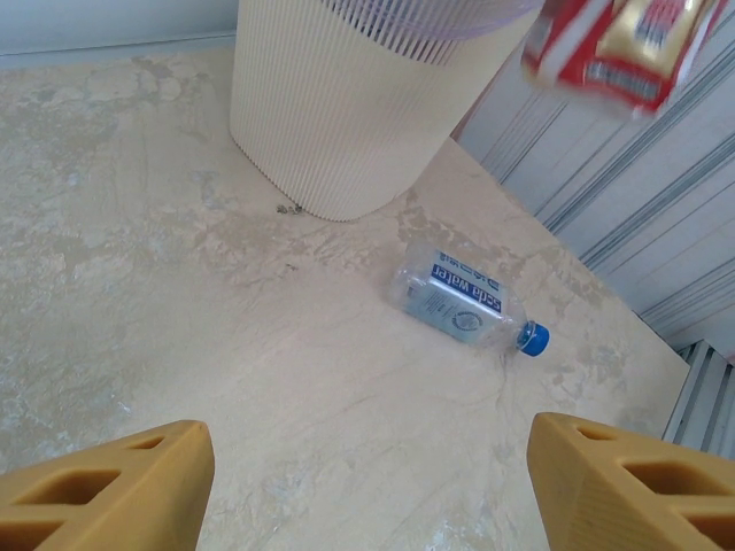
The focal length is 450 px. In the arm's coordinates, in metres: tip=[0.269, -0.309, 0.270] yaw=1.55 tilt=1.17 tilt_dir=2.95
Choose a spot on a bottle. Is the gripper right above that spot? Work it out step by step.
Bottle: pixel (434, 287)
Going straight down, the gripper lands: below the image
Offset right in the image ≈ 0.142 m
Offset up in the image ≈ 0.215 m
Image right, in the arm's axes = (cos(yaw), sin(yaw)) = (cos(1.55), sin(1.55)) = (0.021, 1.000)
Image up, in the arm's axes = (-sin(yaw), cos(yaw)) = (-1.000, 0.021)
Move = offset right × image right + offset up × image up = 0.142 × (0.021, 1.000) + 0.215 × (-1.000, 0.021) = (-0.212, 0.147) m
Goal = tip + move = (0.269, -0.309) + (-0.212, 0.147) = (0.057, -0.162) m
Length of the move = √((-0.212)² + 0.147²) = 0.258 m
Lined up (within 0.02 m)? 0.258 ≥ 0.02, so no
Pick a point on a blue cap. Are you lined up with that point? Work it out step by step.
Blue cap: pixel (532, 343)
Going straight down, the gripper lands: below the image
Offset right in the image ≈ 0.257 m
Offset up in the image ≈ 0.190 m
Image right, in the arm's axes = (cos(yaw), sin(yaw)) = (cos(1.55), sin(1.55)) = (0.021, 1.000)
Image up, in the arm's axes = (-sin(yaw), cos(yaw)) = (-1.000, 0.021)
Move = offset right × image right + offset up × image up = 0.257 × (0.021, 1.000) + 0.190 × (-1.000, 0.021) = (-0.185, 0.261) m
Goal = tip + move = (0.269, -0.309) + (-0.185, 0.261) = (0.084, -0.048) m
Length of the move = √((-0.185)² + 0.261²) = 0.320 m
Lined up (within 0.02 m)? 0.320 ≥ 0.02, so no
